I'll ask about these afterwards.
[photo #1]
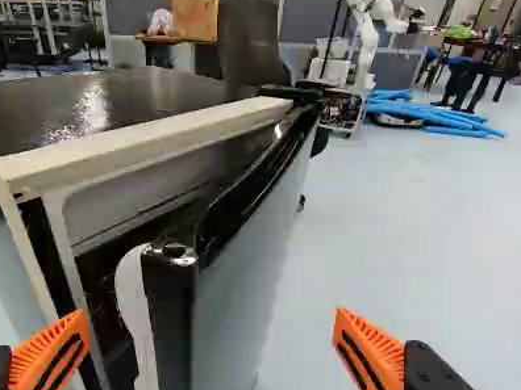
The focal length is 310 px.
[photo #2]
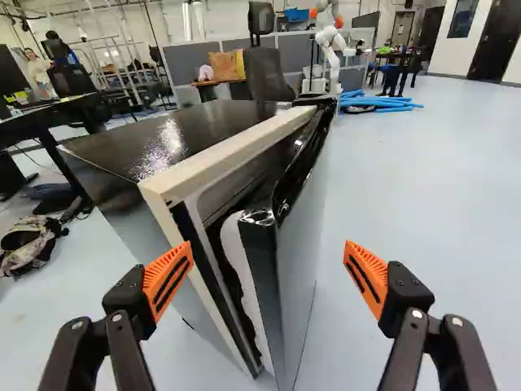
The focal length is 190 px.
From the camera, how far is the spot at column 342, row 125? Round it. 2.9m
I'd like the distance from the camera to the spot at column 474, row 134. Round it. 2.3m
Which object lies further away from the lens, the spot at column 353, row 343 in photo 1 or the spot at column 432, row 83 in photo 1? the spot at column 432, row 83 in photo 1
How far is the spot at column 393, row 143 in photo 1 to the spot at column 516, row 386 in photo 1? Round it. 2.5m
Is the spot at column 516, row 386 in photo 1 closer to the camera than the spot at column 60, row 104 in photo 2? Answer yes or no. yes
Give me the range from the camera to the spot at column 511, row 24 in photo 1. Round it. 8.4m
